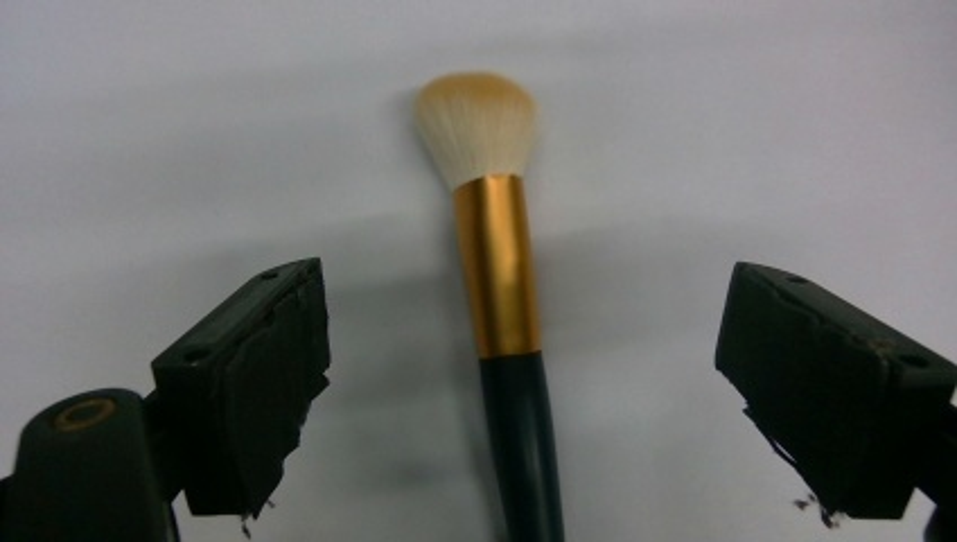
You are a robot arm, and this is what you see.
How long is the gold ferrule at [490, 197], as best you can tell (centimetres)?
4.6 cm.
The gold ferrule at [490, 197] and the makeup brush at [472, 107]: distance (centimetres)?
2.3 cm.
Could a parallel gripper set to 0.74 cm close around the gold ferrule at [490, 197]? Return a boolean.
False
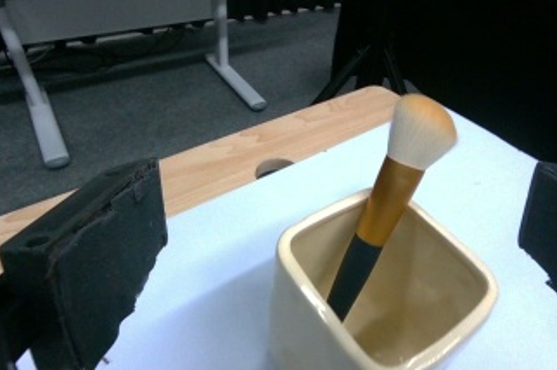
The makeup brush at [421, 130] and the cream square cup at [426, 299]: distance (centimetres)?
10.1 cm.
